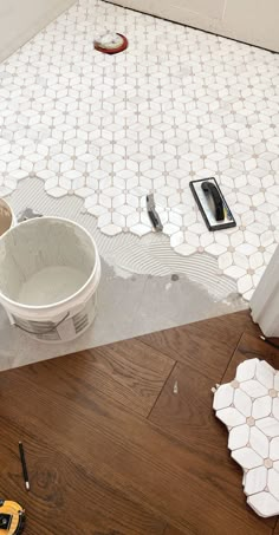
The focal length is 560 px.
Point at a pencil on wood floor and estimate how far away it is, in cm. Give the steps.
Position in the image: (24, 465)
Opposite edges: (20, 442), (27, 489)
Size in pixels = √((27 − 20)² + (489 − 442)²) = 48 px
Physical size ≈ 13.4 cm
Distance from the camera = focal length × physical size / size in pixels = 560 × 13.4 / 48 = 156.3 cm
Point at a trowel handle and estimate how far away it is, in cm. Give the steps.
Position in the image: (215, 200)
Opposite edges: (207, 182), (222, 220)
Size in pixels = √((222 − 207)² + (220 − 182)²) = 41 px
Physical size ≈ 14.6 cm
Distance from the camera = focal length × physical size / size in pixels = 560 × 14.6 / 41 = 199.4 cm
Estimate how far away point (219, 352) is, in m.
1.766
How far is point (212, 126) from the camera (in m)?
2.255
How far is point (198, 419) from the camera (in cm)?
166.4
